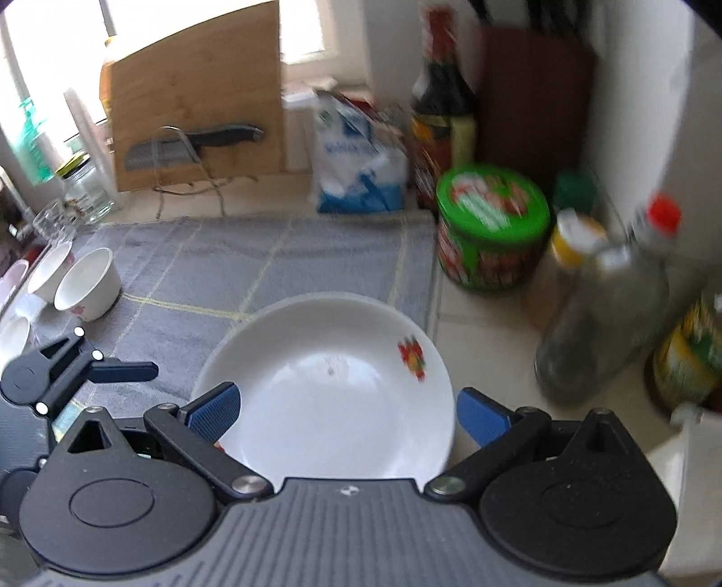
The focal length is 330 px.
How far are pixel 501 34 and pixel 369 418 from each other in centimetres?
34.0

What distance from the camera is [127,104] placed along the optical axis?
39.7cm

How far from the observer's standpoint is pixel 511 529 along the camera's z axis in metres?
0.040

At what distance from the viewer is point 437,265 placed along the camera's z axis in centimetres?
31.6

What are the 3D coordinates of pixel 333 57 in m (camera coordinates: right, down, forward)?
(-0.026, -0.391, 0.429)

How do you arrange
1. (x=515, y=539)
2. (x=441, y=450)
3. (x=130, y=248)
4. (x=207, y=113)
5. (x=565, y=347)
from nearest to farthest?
(x=515, y=539)
(x=441, y=450)
(x=565, y=347)
(x=207, y=113)
(x=130, y=248)

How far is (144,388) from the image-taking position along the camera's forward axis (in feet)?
0.829

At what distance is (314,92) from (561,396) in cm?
45.3

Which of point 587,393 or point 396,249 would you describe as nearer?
point 587,393

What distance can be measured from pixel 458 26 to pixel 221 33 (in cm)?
31.0

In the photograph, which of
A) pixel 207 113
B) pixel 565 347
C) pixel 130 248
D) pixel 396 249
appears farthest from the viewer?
pixel 130 248

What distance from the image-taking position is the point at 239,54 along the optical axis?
0.330 meters

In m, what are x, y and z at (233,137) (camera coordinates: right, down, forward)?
(-0.147, -0.209, 0.368)

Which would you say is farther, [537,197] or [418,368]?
[537,197]

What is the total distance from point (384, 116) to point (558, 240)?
0.249 metres

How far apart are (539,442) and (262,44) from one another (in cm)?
46.7

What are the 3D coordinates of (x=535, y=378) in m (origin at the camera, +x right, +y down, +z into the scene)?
(0.139, 0.057, 0.219)

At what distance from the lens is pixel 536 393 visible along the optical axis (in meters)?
0.211

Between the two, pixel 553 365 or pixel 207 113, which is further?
pixel 207 113

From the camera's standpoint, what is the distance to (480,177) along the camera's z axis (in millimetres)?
270

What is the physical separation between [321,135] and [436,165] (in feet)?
0.507

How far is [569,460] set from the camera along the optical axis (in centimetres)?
5.5

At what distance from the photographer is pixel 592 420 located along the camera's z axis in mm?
70
